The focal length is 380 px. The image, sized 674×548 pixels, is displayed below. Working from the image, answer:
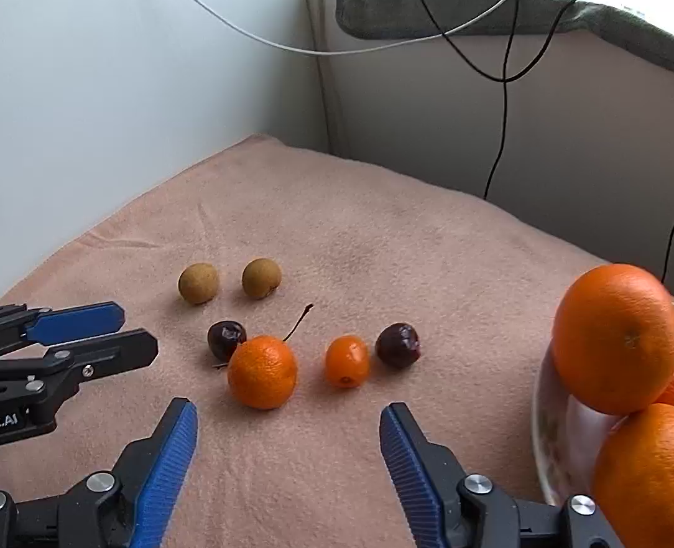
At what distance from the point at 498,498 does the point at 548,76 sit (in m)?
0.399

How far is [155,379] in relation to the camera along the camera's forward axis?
206 mm

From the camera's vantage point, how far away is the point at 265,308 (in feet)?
0.809

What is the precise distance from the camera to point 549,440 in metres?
0.138

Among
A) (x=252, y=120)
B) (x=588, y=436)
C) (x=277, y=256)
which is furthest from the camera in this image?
(x=252, y=120)

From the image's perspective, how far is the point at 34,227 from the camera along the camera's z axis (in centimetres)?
27.4

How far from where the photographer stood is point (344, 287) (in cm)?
25.3

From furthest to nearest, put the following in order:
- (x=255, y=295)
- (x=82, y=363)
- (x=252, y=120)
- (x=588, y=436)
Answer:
(x=252, y=120) → (x=255, y=295) → (x=588, y=436) → (x=82, y=363)

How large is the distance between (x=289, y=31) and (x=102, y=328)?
440 mm

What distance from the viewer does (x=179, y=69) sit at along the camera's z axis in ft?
1.115

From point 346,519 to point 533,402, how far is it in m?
0.098

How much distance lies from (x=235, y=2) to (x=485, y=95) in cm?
30.0

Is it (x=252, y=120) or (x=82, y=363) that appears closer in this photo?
(x=82, y=363)

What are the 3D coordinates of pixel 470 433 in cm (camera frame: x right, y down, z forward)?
(6.9, 7.7, 17.2)

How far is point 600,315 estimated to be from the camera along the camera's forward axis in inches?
4.73

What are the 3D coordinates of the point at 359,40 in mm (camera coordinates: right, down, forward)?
(38, -305, 434)

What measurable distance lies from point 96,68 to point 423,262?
0.334 m

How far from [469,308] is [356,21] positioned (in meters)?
0.388

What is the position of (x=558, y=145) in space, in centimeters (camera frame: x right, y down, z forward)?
(24.3, -14.2, 35.0)

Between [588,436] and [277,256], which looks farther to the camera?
[277,256]

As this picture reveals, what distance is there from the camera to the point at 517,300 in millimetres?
232

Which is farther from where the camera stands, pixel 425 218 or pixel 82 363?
pixel 425 218

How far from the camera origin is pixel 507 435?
0.551 ft
